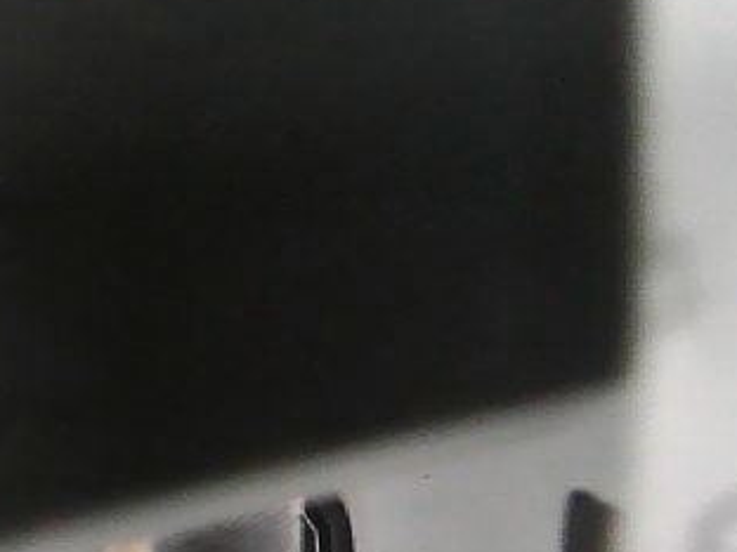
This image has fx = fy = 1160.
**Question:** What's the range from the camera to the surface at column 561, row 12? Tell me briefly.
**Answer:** Roughly 17.3 cm.

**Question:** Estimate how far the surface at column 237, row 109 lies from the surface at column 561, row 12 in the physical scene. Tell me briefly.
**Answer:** About 4.9 cm, straight-line.

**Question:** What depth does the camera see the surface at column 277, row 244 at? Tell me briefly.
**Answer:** Approximately 17.0 cm.

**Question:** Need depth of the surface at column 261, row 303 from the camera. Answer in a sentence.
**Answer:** That's 17.1 cm.

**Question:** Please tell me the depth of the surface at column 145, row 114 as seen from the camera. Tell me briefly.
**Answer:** Close to 16.6 cm.

